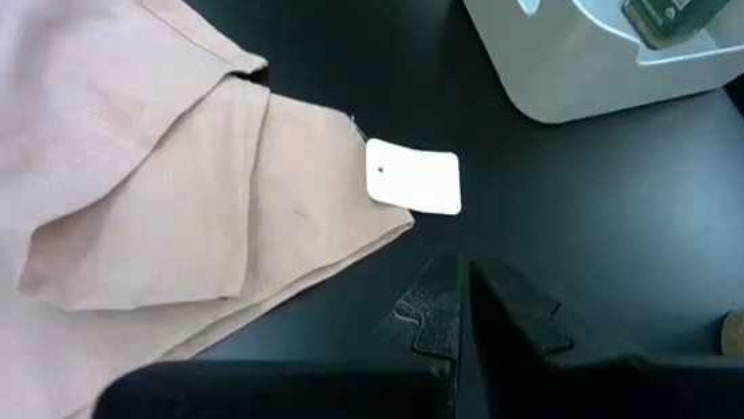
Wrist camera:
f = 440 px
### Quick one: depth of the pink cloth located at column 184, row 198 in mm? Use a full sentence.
The z-distance from the camera to the pink cloth located at column 184, row 198 is 182 mm.

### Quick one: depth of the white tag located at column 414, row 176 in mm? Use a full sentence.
The z-distance from the camera to the white tag located at column 414, row 176 is 219 mm.

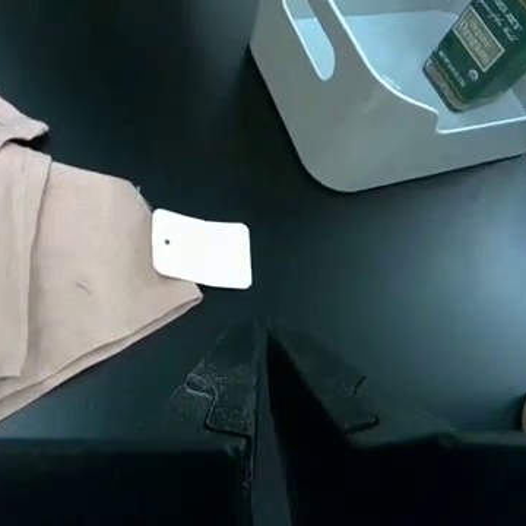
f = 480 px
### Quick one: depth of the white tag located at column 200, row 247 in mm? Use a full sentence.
The z-distance from the camera to the white tag located at column 200, row 247 is 226 mm.

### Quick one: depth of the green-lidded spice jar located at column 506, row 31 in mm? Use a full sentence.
The z-distance from the camera to the green-lidded spice jar located at column 506, row 31 is 254 mm.

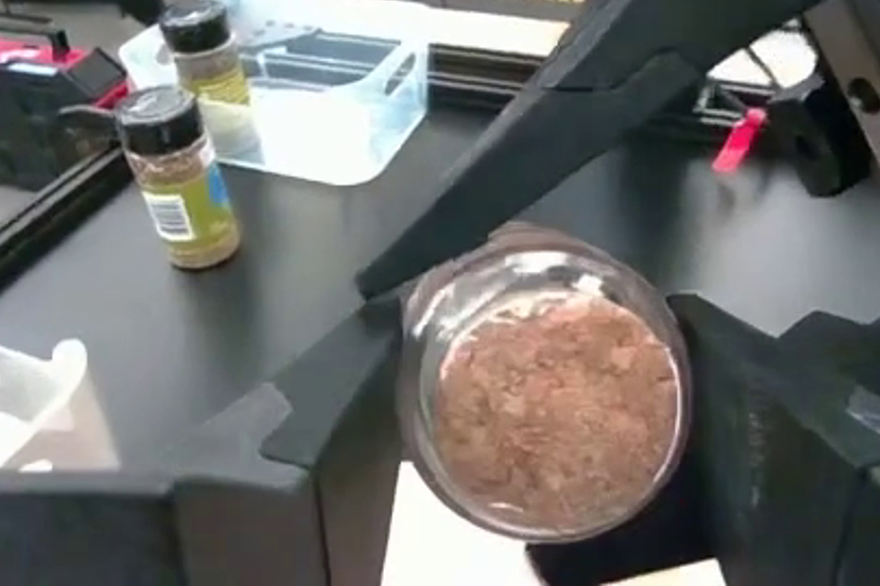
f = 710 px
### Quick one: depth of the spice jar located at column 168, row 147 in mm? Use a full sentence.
The z-distance from the camera to the spice jar located at column 168, row 147 is 378 mm.

